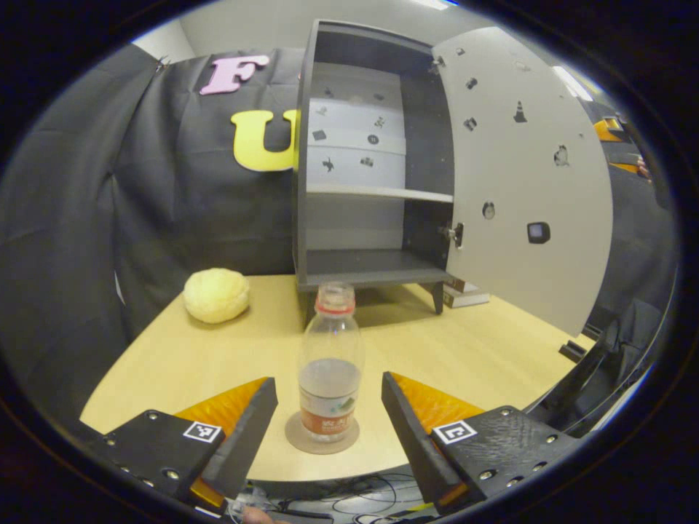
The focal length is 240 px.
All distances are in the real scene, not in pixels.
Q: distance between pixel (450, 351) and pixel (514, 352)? It's about 18.4cm.
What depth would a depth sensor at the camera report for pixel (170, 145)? Around 57.9cm.
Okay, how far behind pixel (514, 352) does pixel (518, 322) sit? Around 13.8cm, I think.
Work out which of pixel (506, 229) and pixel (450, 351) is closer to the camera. Pixel (506, 229), it seems.
